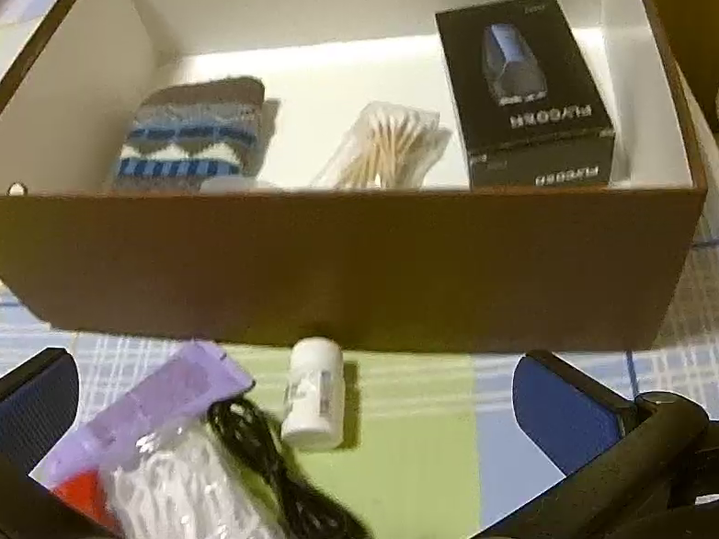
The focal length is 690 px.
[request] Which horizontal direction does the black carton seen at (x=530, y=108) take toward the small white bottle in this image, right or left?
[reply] Left
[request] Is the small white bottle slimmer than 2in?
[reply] Yes
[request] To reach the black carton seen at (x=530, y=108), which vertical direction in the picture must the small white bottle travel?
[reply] Up
